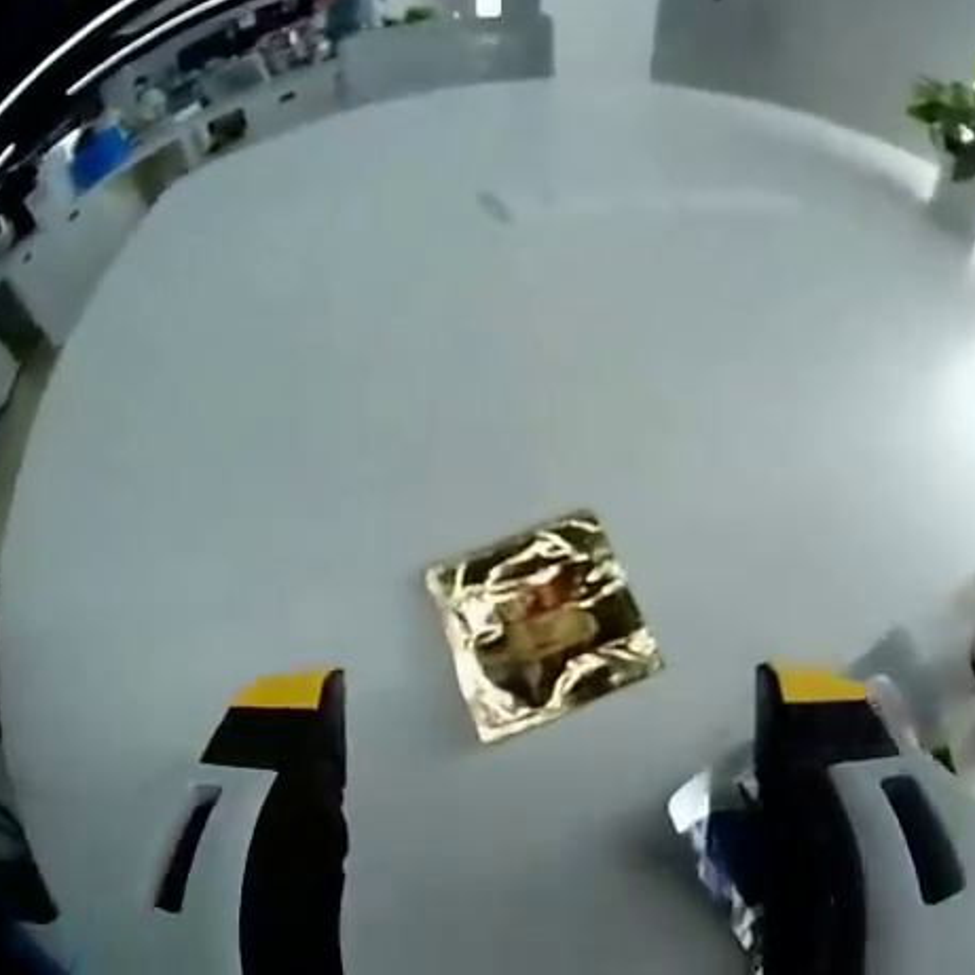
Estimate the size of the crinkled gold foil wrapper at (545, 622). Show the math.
Physical size ~ 6.1 cm
Edge pixels: (455, 657), (629, 591)
Apparent size = sqrt((629 - 455)**2 + (657 - 591)**2) = 186 px
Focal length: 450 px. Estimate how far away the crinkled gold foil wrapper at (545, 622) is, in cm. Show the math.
Distance from the camera = focal length * physical size / apparent size = 450 * 6.1 / 186 = 14.8 cm
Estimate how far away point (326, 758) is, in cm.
6.7
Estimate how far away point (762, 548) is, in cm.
15.2
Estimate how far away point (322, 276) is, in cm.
23.9
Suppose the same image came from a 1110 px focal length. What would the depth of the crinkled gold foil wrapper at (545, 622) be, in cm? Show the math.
Distance from the camera = focal length * physical size / apparent size = 1110 * 6.1 / 186 = 36.4 cm
